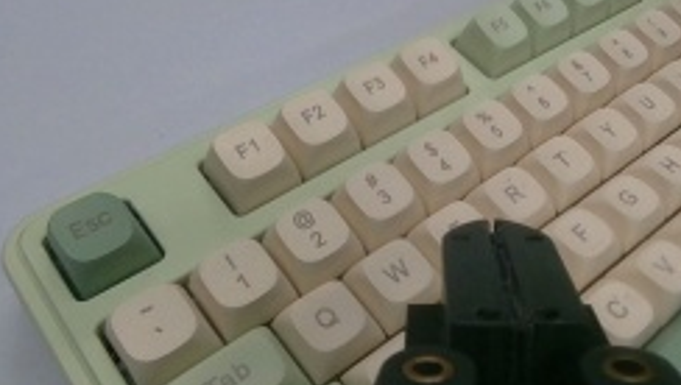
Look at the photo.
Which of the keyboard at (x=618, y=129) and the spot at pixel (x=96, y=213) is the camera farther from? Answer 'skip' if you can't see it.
the keyboard at (x=618, y=129)

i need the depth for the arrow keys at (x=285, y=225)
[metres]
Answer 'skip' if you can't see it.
skip

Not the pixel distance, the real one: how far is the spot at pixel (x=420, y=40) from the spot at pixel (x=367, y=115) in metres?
about 0.032 meters

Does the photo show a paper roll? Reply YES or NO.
NO

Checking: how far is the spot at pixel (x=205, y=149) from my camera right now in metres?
about 0.162 meters

